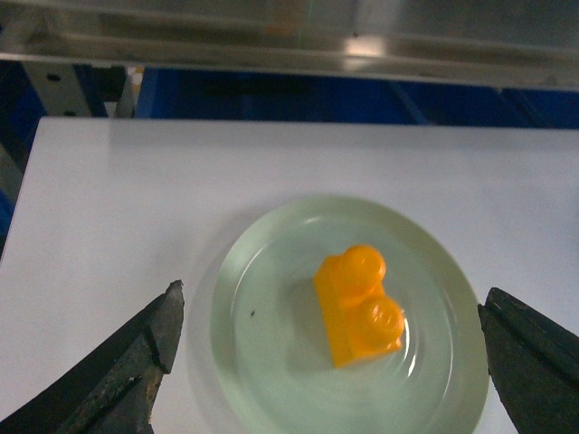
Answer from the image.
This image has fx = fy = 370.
[request] Range to the glossy orange-yellow studded brick at (360,304) (inches)?
[reply] Roughly 8.1 inches.
[request] Between the spot at pixel (215,372) and the spot at pixel (71,115), what's closest to the camera?
[reply] The spot at pixel (215,372).
[request] Pick the nearer of the spot at pixel (448,306) and the spot at pixel (520,258).
[reply] The spot at pixel (448,306).
